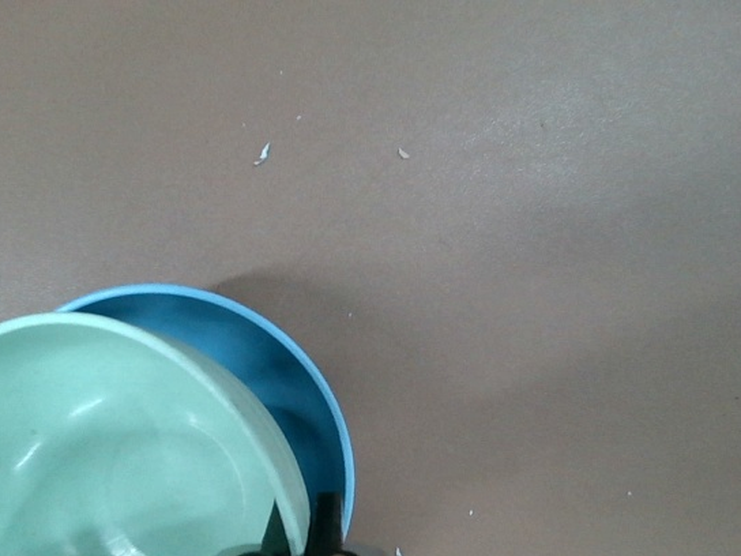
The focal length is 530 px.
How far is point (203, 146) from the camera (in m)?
0.219
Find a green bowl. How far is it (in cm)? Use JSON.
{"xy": [81, 476], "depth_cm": 18.6}
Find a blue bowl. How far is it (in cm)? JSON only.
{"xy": [292, 397], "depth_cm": 21.9}
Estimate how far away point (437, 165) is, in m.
0.219
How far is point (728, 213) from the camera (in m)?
0.219
